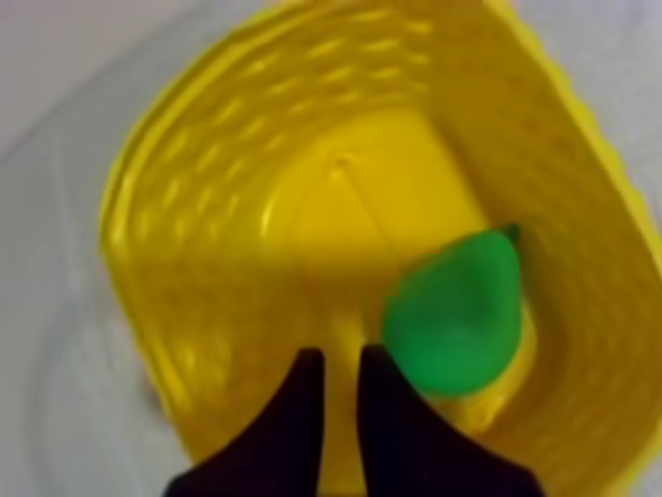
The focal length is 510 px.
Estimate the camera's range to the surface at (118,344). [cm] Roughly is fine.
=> About 34 cm
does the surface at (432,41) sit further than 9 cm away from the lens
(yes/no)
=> Yes
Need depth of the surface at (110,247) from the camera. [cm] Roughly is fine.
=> About 21 cm
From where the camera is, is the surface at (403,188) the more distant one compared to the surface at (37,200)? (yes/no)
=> No
